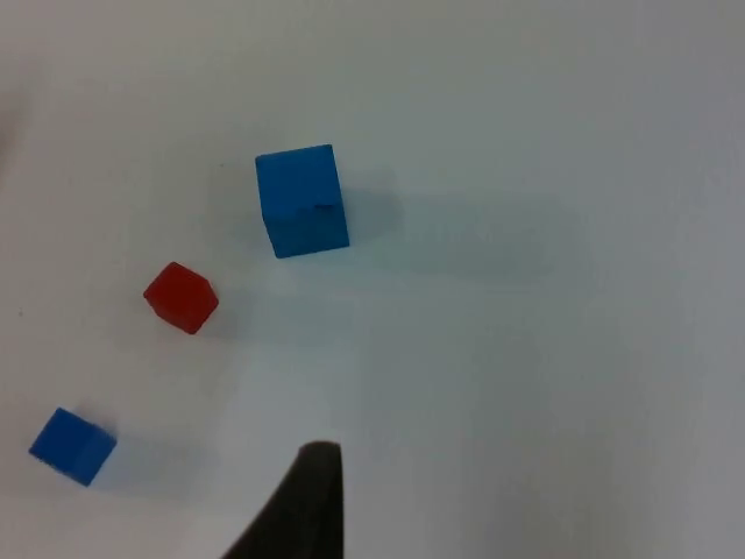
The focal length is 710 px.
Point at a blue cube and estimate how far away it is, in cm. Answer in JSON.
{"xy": [298, 179], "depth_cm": 43.2}
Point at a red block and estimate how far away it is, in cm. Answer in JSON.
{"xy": [182, 297], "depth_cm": 42.4}
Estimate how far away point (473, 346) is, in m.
0.43
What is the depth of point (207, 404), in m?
0.42
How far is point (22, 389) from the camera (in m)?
0.43
